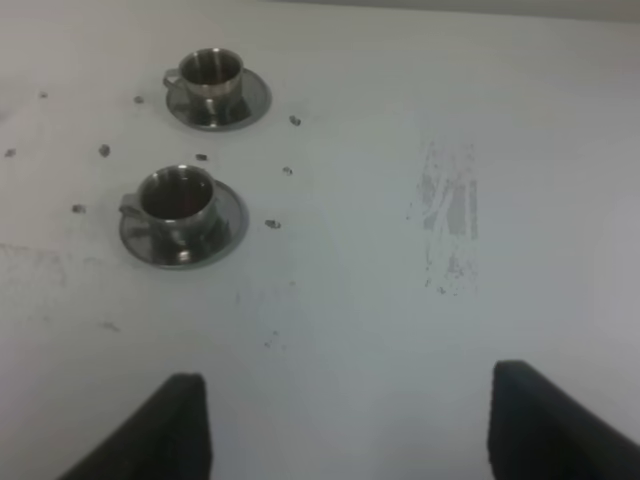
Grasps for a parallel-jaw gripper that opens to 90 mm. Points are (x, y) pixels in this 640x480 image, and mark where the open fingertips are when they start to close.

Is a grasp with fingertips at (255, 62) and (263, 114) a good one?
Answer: No

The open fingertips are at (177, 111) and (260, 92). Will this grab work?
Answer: Yes

